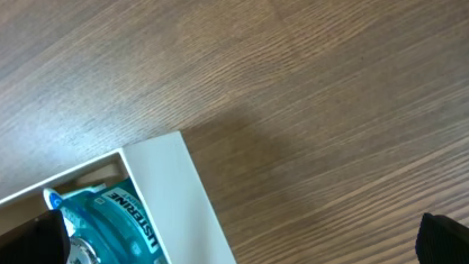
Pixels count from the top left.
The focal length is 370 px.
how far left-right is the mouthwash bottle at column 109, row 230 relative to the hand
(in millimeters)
94 mm to the left
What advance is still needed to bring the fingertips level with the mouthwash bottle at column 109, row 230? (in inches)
4.2 in
